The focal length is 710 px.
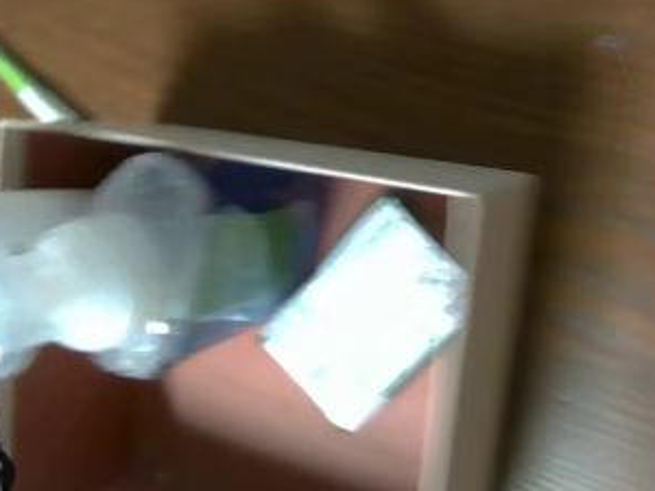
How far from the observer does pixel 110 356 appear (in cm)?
23.2

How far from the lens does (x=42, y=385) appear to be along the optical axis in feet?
1.051

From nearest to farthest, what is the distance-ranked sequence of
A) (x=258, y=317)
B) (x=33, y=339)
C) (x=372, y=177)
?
(x=33, y=339)
(x=372, y=177)
(x=258, y=317)

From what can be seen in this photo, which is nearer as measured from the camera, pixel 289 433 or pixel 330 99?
pixel 330 99

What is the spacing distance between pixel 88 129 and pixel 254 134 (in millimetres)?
87

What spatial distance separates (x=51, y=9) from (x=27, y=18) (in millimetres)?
18

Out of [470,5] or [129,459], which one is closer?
[470,5]

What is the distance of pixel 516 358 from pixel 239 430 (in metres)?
0.143

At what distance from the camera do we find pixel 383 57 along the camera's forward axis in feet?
0.960

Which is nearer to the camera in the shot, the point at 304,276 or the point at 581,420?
the point at 581,420

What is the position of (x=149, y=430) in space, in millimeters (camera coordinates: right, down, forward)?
(-94, 97, 379)

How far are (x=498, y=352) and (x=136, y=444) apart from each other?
213 mm

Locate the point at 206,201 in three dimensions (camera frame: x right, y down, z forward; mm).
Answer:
(-40, -15, 236)

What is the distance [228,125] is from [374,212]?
9.8cm

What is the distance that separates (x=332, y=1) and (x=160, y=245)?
14.0cm

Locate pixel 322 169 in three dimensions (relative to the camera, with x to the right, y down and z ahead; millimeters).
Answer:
(-2, -27, 251)

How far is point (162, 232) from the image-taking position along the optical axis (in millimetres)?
227

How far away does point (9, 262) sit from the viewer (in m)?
0.195

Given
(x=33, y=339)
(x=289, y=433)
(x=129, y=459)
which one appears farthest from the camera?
(x=129, y=459)

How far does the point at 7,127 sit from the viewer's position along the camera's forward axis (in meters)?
0.263

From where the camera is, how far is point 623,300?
26.5 centimetres

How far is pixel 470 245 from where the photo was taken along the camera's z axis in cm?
20.6

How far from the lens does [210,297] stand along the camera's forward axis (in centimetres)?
24.9
